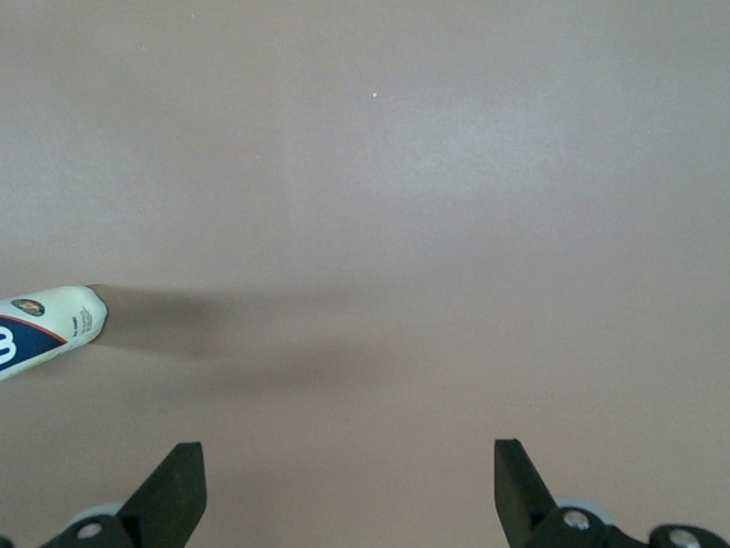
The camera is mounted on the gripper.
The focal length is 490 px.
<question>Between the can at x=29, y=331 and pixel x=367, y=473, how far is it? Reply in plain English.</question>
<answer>Looks like 40.5 centimetres.</answer>
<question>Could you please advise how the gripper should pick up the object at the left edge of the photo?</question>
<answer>Move left until the whole object is in view, then close the fingers gently across its narrower side.</answer>
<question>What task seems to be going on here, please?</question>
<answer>Possibly reaching for an object</answer>
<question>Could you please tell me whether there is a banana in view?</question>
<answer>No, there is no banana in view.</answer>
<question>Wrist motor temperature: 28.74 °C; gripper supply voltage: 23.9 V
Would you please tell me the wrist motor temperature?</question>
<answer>The wrist motor temperature is 28.74 °C.</answer>
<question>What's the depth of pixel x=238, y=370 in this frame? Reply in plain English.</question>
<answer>That's 61.5 centimetres.</answer>
